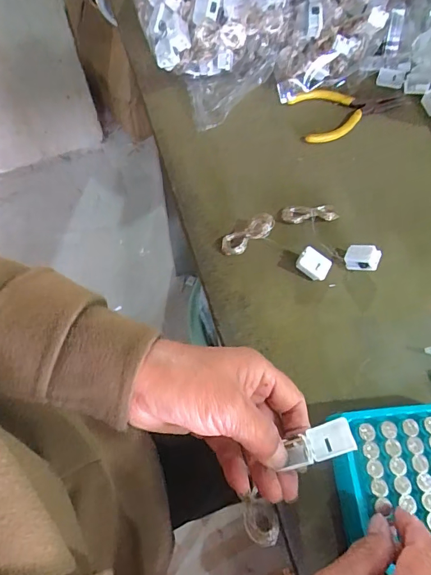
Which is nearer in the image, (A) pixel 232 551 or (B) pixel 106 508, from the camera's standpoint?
(B) pixel 106 508

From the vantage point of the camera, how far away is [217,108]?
1.412 ft

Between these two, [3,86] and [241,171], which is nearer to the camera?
[241,171]

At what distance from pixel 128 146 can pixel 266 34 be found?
904mm

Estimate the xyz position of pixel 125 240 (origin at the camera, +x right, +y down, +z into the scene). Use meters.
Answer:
(-0.251, -0.132, 1.169)

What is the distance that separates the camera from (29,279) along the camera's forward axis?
273 millimetres

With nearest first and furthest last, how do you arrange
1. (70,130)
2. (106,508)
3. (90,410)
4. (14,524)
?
(14,524)
(90,410)
(106,508)
(70,130)

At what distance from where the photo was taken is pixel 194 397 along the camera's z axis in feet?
0.783

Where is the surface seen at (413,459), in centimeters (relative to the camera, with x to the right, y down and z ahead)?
(13.3, 11.6, 28.2)

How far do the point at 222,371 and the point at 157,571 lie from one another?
0.216 m

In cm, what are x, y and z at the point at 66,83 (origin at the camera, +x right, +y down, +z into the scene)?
(-35.8, -48.9, 100.7)

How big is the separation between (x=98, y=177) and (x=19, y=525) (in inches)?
43.84

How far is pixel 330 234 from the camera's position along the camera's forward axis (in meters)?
0.383

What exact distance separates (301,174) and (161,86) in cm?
17.4

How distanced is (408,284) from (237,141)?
21.5 cm

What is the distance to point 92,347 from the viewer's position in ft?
0.805

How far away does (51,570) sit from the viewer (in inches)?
7.42

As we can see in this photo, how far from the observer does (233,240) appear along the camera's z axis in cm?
37.3

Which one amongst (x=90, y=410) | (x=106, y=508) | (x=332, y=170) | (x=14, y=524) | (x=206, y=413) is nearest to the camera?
(x=14, y=524)

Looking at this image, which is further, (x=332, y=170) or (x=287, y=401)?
(x=332, y=170)

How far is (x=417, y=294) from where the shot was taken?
368 mm

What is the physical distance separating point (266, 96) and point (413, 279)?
0.780 ft

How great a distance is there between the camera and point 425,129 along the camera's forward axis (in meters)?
0.437
